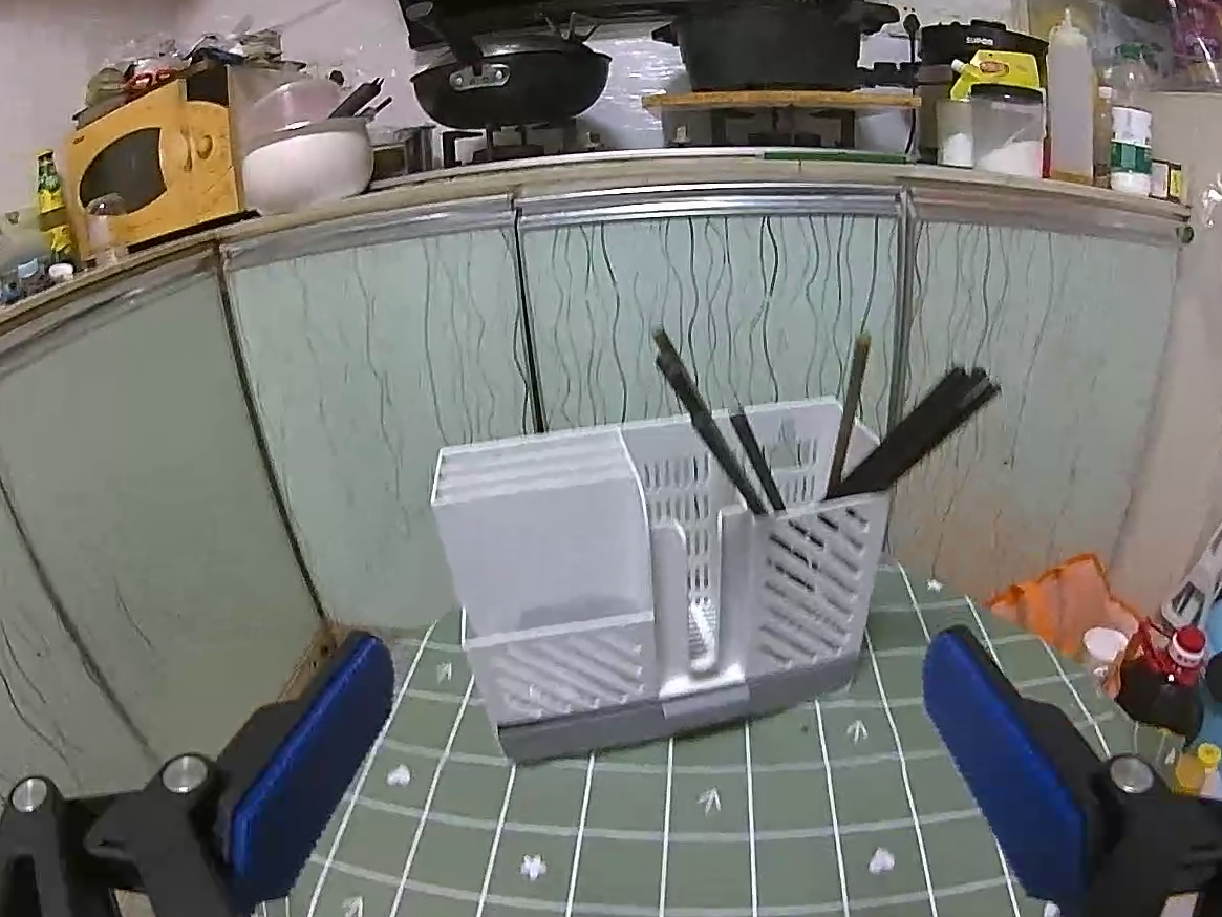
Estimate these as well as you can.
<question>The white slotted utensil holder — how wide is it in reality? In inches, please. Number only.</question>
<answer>9.3</answer>
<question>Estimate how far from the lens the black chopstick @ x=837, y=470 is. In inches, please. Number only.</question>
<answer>13.4</answer>
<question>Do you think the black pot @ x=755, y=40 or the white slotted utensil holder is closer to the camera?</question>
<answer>white slotted utensil holder</answer>
